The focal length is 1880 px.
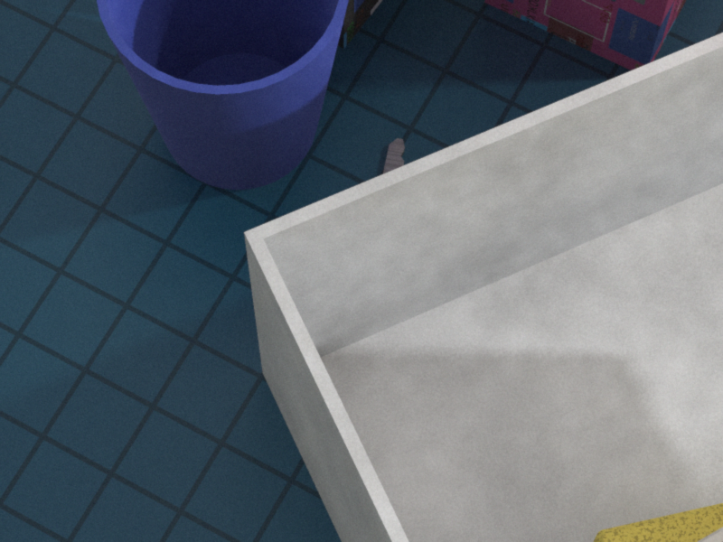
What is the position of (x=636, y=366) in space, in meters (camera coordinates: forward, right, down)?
(0.637, 0.093, 0.032)

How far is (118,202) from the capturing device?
2.174 ft

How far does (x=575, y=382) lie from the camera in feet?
2.083

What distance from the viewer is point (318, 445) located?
567 mm

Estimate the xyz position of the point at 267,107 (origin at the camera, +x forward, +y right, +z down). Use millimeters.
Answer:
(592, -29, -51)

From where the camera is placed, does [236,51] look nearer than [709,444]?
No

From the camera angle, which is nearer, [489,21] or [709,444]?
[709,444]

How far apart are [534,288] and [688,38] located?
0.117 metres

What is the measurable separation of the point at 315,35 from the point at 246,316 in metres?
0.099

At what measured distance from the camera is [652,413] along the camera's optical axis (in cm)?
63.1

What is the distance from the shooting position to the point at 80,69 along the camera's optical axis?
68.3 cm

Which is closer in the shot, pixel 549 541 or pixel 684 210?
pixel 549 541

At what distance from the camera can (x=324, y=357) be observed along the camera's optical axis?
638 millimetres

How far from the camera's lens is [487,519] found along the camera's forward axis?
2.023ft

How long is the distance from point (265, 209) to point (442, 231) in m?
0.098

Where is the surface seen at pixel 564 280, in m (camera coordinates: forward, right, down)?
(0.649, 0.070, 0.003)

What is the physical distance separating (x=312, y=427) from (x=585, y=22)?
0.646 feet

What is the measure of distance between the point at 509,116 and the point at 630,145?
0.093 metres

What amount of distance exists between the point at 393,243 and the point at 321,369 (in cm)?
7.4

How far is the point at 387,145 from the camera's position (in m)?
0.672

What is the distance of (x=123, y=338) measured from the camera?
64.3 centimetres
